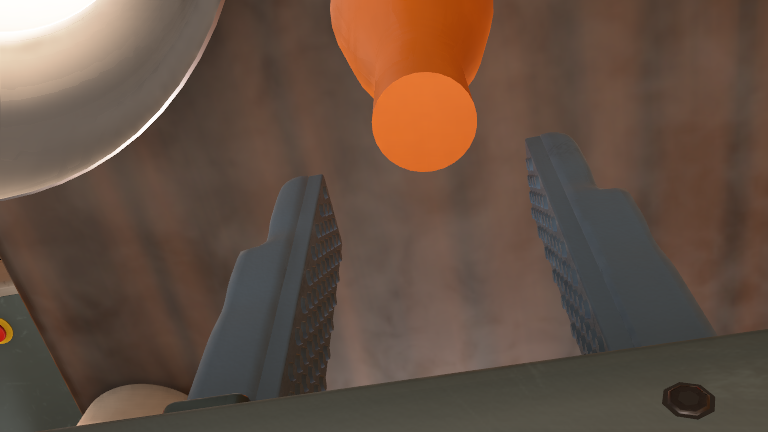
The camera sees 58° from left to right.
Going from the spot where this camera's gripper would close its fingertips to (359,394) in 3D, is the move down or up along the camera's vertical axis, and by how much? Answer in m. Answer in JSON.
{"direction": "down", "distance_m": 0.025}

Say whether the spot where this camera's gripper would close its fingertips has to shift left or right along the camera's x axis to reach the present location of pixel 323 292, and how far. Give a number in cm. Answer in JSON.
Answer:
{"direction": "left", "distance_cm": 2.2}

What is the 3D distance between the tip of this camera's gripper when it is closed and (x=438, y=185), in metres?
0.240

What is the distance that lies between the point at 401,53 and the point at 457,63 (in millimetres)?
12

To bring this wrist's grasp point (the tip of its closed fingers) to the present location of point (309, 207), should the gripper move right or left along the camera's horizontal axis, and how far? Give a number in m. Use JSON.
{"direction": "left", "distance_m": 0.026}

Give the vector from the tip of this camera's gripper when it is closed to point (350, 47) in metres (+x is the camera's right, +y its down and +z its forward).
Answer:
(-0.019, -0.039, 0.021)

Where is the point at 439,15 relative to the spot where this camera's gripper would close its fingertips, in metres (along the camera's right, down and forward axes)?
(0.002, -0.042, 0.001)

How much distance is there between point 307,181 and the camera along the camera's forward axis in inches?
6.23

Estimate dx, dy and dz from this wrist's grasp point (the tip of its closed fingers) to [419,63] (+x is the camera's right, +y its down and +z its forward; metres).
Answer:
(-0.004, -0.024, -0.029)

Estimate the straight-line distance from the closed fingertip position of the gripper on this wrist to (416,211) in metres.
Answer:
0.247

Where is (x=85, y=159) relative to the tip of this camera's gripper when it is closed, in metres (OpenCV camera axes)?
(-0.141, -0.019, 0.141)

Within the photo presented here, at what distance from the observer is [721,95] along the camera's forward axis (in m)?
0.376

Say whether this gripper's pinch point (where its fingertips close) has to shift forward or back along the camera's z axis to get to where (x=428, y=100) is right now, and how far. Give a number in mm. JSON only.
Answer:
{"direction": "back", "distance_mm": 32}

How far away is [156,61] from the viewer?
1.043 feet

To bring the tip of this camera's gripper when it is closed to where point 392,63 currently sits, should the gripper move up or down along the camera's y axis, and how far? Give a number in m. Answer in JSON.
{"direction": "up", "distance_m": 0.026}

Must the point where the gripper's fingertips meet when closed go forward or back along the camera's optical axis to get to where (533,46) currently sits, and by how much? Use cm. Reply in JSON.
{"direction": "forward", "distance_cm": 20.2}

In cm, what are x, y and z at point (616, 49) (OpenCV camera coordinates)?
(12.1, -8.7, 36.6)

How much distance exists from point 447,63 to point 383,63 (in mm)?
17

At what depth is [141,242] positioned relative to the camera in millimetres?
422

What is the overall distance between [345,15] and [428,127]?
0.076m
